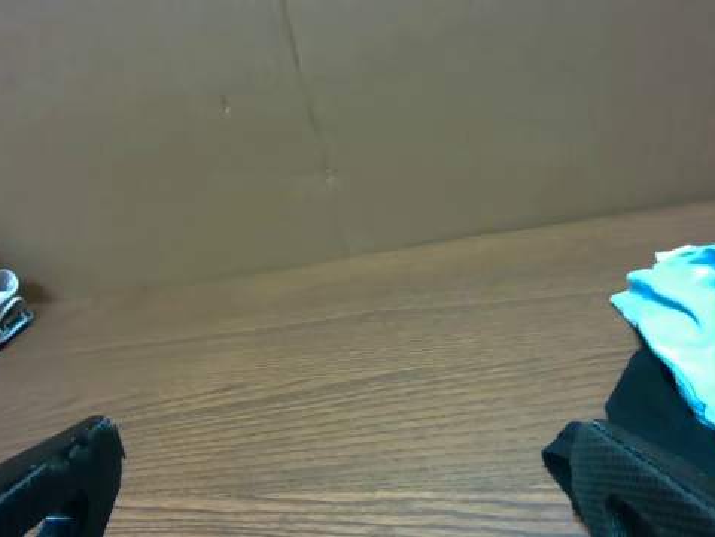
The surface at (705, 412) to the surface at (465, 185), how far? Answer in metres. Reply in plain English. Somewhere around 0.377 meters.
Nearer to camera: the surface at (43, 324), or the surface at (328, 400)? Reply in plain English. The surface at (328, 400) is nearer the lens.
What's the distance to the surface at (559, 239) from the camera position? Answer in metres. Reply in plain English. Around 0.560 meters.
